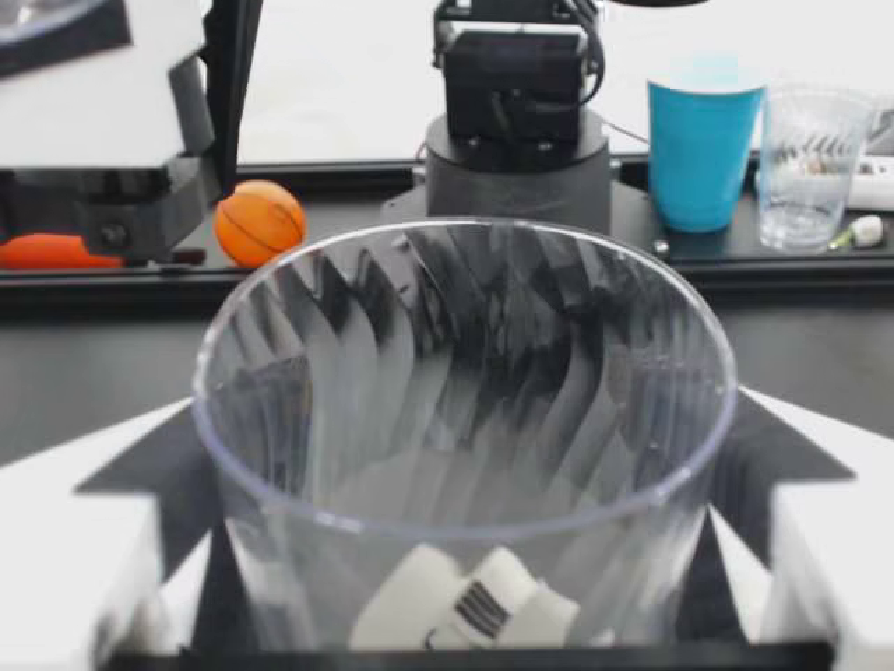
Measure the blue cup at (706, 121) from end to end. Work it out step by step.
Physical span ≈ 12.3 cm
Edges: (705, 59), (708, 231)
Span in the image = √((708 - 705)² + (231 - 59)²) = 172 px
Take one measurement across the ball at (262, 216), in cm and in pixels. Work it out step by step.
Physical span ≈ 6.0 cm
Edges: (220, 241), (295, 199)
Span in the image = √((295 - 220)² + (241 - 199)²) = 86 px
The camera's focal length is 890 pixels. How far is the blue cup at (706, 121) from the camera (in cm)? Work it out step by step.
Distance from the camera = focal length × physical span / span in the image = 890 × 12.3 / 172 = 63.6 cm
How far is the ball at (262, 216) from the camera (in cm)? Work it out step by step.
Distance from the camera = focal length × physical span / span in the image = 890 × 6.0 / 86 = 62.1 cm
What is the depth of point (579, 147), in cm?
56.3
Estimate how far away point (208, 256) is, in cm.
66.0
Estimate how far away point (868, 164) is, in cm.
68.1
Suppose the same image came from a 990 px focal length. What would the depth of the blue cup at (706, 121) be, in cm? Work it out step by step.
Distance from the camera = focal length × physical span / span in the image = 990 × 12.3 / 172 = 70.8 cm
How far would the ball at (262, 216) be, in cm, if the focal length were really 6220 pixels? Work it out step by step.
Distance from the camera = focal length × physical span / span in the image = 6220 × 6.0 / 86 = 434.0 cm
